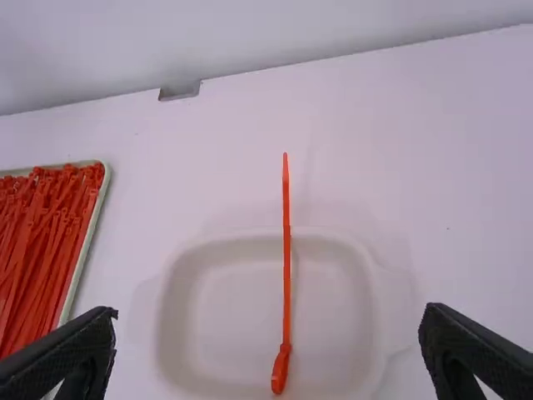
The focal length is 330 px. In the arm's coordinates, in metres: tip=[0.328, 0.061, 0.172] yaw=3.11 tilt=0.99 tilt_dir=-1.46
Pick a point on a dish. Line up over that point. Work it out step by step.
Dish: pixel (217, 320)
Where the gripper would land: (325, 366)
Error right in the image ≈ -0.098 m
Error up in the image ≈ 0.041 m
Image right, in the arm's axes = (cos(yaw), sin(yaw)) = (cos(3.11), sin(3.11)) = (-1.000, 0.032)
Image up, in the arm's axes = (-sin(yaw), cos(yaw)) = (-0.032, -1.000)
Move = error right × image right + error up × image up = -0.098 × (-1.000, 0.032) + 0.041 × (-0.032, -1.000) = (0.097, -0.044) m
New position = tip + move = (0.328, 0.061) + (0.097, -0.044) = (0.425, 0.017) m
Length of the move = √(0.097² + (-0.044)²) = 0.107 m
Lined up already (within 0.02 m)? 0.107 ≥ 0.02, so no
